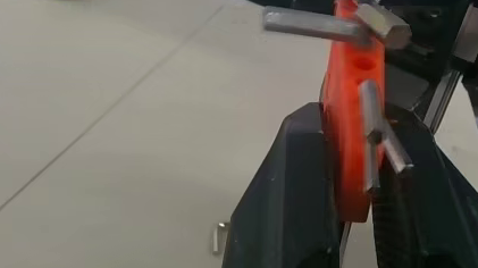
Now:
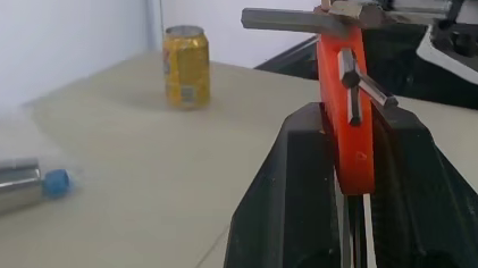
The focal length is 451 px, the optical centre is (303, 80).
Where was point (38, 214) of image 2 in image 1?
out of view
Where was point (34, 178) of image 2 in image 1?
out of view
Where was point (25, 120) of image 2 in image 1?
out of view
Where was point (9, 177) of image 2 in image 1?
out of view
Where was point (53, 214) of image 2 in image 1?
out of view
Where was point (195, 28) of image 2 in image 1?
out of view
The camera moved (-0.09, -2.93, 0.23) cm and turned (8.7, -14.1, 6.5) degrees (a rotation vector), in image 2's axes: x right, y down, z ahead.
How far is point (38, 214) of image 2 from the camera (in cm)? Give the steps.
Same point in image 1: out of view, so can't triangulate
Depth ≈ 42.3 cm
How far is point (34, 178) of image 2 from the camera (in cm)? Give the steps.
Same point in image 1: out of view, so can't triangulate
Depth ≈ 42.4 cm
